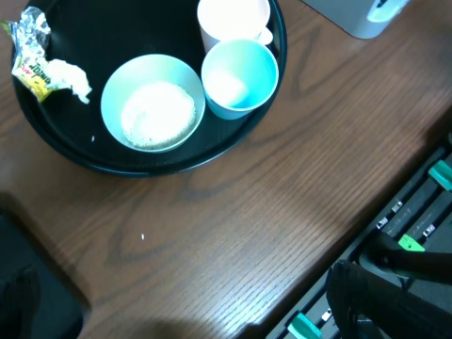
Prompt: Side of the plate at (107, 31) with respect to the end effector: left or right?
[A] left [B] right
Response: [A]

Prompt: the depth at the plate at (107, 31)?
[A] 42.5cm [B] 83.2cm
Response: [A]

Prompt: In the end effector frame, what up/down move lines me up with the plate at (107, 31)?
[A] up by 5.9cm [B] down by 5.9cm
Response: [A]

